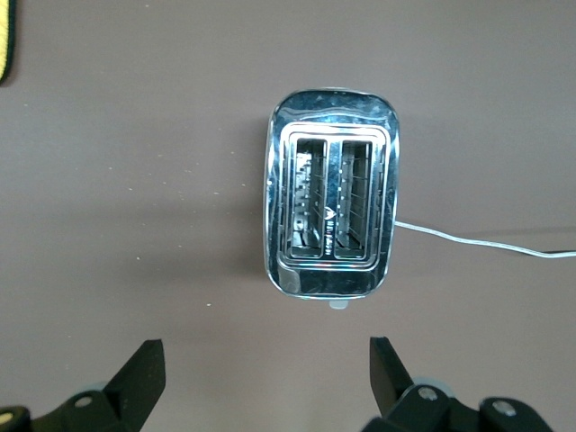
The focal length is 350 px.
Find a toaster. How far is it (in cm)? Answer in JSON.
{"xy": [330, 205], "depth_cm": 40.7}
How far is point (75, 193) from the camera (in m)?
0.571
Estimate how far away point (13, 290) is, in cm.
59.2
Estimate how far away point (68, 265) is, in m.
0.588
